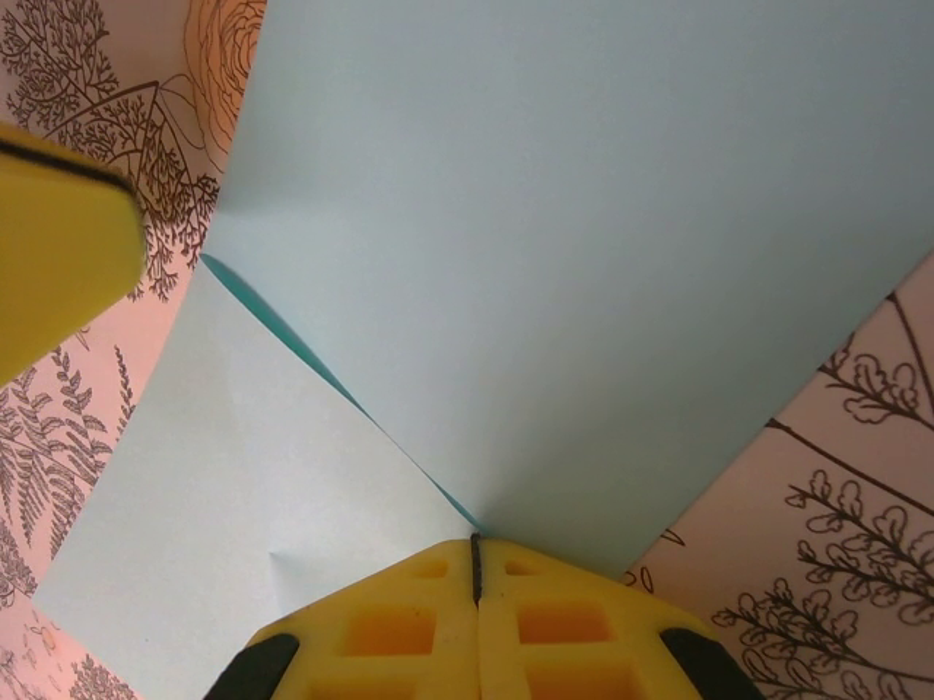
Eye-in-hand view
> How far is it from the fingertips to the paper at pixel (572, 234)?
[A] 1.2 inches
[B] 2.2 inches
B
